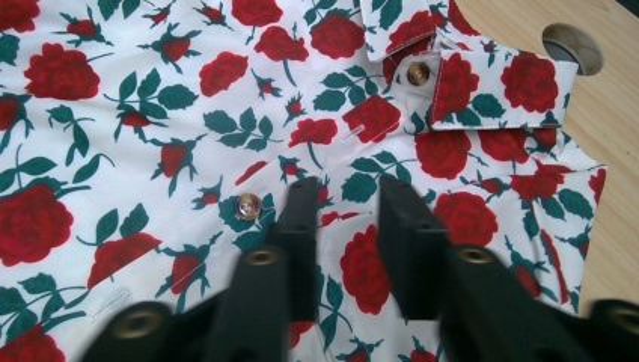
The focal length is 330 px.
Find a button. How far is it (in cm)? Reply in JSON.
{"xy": [247, 205], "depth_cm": 16.1}
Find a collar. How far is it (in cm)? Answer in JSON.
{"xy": [467, 83], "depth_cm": 17.7}
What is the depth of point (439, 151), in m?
0.190
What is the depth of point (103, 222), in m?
0.148
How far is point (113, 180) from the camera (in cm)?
15.6
